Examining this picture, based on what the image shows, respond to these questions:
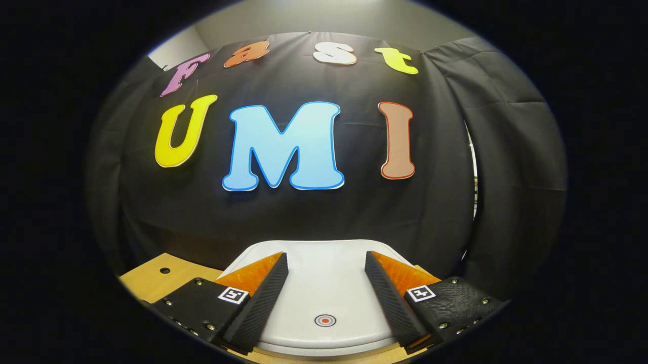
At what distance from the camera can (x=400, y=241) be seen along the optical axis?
1.816 ft

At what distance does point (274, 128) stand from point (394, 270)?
46.3 cm

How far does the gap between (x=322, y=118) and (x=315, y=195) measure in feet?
0.858

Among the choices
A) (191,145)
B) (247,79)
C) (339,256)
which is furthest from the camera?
(247,79)

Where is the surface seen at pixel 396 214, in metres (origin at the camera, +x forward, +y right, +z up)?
(0.532, 0.254, -0.112)

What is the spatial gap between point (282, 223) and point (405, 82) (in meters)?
0.790

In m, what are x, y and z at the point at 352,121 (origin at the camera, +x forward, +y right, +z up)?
(0.458, 0.084, 0.229)

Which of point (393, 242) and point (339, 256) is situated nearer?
point (339, 256)

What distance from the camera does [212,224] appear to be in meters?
0.413

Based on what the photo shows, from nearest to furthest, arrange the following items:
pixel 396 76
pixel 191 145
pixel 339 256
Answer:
pixel 339 256
pixel 191 145
pixel 396 76

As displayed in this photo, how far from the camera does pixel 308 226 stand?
467 mm

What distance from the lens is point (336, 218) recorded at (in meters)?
0.477

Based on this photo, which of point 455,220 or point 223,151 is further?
point 455,220

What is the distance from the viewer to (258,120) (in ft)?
1.374

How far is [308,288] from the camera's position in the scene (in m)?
0.128

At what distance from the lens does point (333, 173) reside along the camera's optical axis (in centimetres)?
43.7

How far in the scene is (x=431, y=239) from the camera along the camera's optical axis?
54.4 centimetres

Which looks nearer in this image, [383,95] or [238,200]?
[238,200]

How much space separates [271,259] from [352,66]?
718 mm

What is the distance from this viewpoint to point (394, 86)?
0.481 metres

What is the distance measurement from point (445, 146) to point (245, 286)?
29.19 inches

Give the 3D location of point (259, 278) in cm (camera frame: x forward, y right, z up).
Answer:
(9.5, -4.9, -7.9)

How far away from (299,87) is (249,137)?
0.833ft
